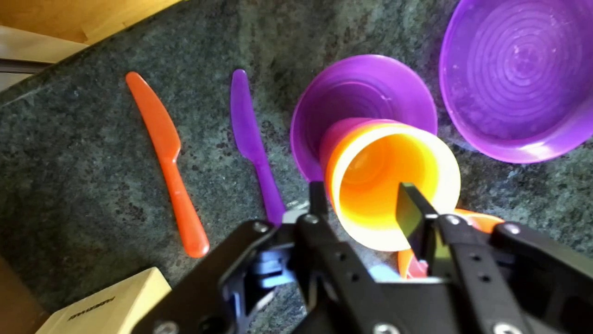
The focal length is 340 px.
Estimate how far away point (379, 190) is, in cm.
28.1
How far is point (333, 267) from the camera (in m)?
0.091
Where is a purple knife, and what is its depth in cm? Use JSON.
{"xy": [253, 138], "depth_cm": 30.5}
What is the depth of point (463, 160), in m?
0.336
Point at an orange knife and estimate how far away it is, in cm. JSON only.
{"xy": [167, 153], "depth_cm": 29.7}
